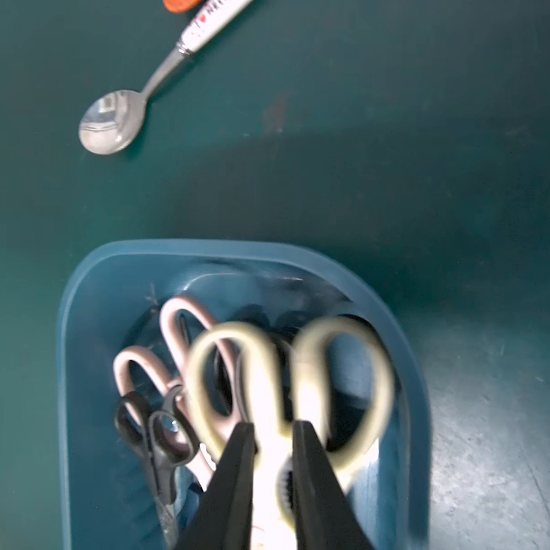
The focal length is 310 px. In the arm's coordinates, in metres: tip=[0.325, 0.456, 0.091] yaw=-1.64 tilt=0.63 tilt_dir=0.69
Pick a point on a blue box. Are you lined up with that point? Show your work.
Blue box: pixel (74, 343)
Where the gripper would land, going straight down: (298, 401)
Offset right in the picture ≈ -0.104 m
Offset up in the picture ≈ 0.017 m
Picture right, in the arm's axes = (cos(yaw), sin(yaw)) = (cos(-1.64), sin(-1.64)) = (-0.069, -0.998)
Picture up, in the arm's axes = (-sin(yaw), cos(yaw)) = (0.998, -0.069)
Move = offset right × picture right + offset up × picture up = -0.104 × (-0.069, -0.998) + 0.017 × (0.998, -0.069) = (0.024, 0.103) m
Target = tip + move = (0.325, 0.456) + (0.024, 0.103) = (0.349, 0.559) m
Length of the move = √(0.024² + 0.103²) = 0.106 m
Lined up (within 0.02 m)? 0.106 ≥ 0.02, so no
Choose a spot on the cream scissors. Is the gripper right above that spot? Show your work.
Cream scissors: pixel (260, 376)
Where the gripper would land, going straight down: (298, 401)
Offset right in the picture ≈ -0.016 m
Offset up in the picture ≈ 0.009 m
Picture right, in the arm's axes = (cos(yaw), sin(yaw)) = (cos(-1.64), sin(-1.64)) = (-0.069, -0.998)
Picture up, in the arm's axes = (-sin(yaw), cos(yaw)) = (0.998, -0.069)
Move = offset right × picture right + offset up × picture up = -0.016 × (-0.069, -0.998) + 0.009 × (0.998, -0.069) = (0.010, 0.015) m
Target = tip + move = (0.325, 0.456) + (0.010, 0.015) = (0.335, 0.471) m
Length of the move = √(0.010² + 0.015²) = 0.018 m
Lined up (within 0.02 m)? 0.018 < 0.02, so yes
